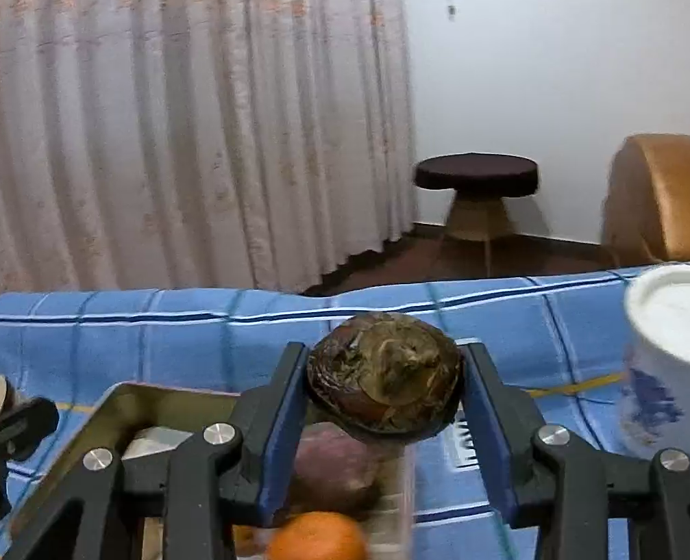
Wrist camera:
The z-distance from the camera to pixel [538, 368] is 25.7 cm.
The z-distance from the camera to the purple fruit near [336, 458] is 19.4 cm.
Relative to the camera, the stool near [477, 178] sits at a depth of 173.0 cm.
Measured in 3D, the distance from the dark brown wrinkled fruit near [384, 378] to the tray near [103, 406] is 22.3 cm.
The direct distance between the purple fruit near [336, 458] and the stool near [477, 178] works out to 172.5 cm.
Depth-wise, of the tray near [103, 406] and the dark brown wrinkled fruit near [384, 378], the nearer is the dark brown wrinkled fruit.
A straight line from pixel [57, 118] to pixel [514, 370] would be 118.2 cm long.
